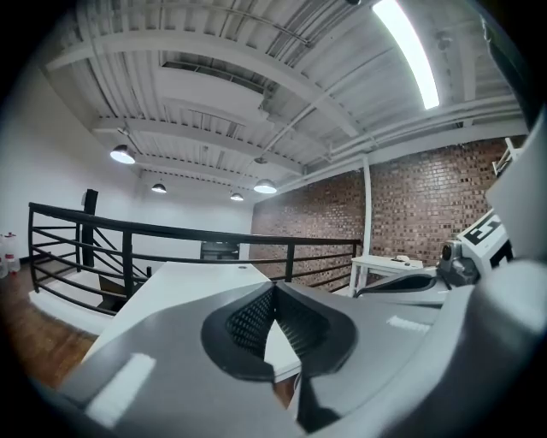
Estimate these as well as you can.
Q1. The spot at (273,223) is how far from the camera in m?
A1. About 4.87 m.

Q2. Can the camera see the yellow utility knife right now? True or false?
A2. False.

